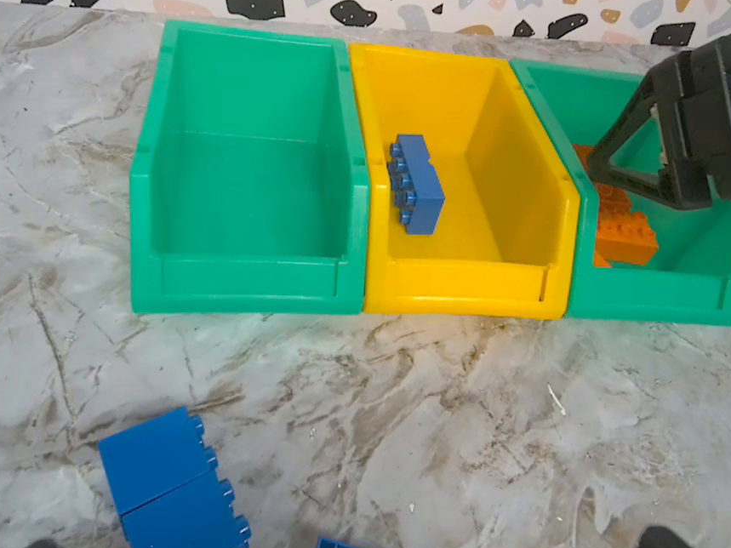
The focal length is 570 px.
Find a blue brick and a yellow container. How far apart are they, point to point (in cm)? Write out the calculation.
Blue brick: at (418, 191), depth ≈ 37.2 cm
Yellow container: at (497, 270), depth ≈ 32.0 cm
Gap in the image plane ≈ 5.9 cm
Depth gap = 37.2 − 32.0 = 5.2 cm
Distance = √(gap in the image plane² + depth gap²) = √(5.9² + 5.2²) = 7.9 cm
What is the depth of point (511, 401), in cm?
32.0
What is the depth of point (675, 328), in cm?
37.9
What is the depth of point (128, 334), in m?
0.30
